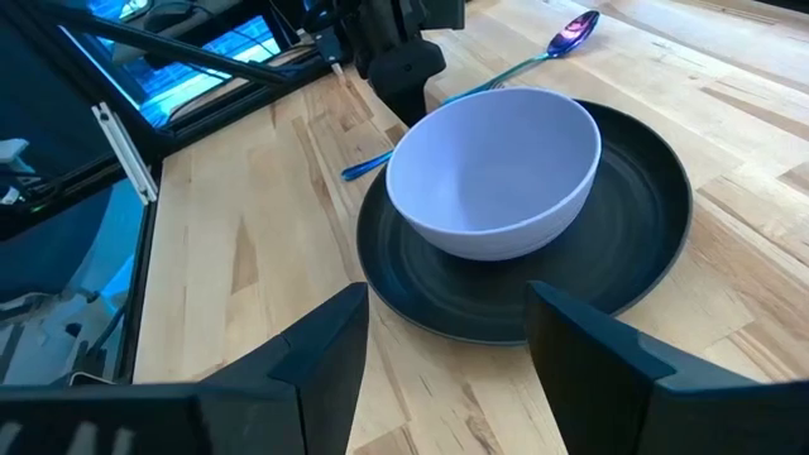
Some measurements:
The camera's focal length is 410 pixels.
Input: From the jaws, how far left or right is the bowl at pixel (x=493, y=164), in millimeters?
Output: 60 mm right, roughly.
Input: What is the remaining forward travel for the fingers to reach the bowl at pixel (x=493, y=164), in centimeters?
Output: Around 26.4 cm to go.
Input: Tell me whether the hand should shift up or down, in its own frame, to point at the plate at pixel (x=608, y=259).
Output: You'd move down.
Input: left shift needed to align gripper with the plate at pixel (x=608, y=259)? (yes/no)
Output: No
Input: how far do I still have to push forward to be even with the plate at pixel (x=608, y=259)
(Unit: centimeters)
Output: 17.5 cm forward.
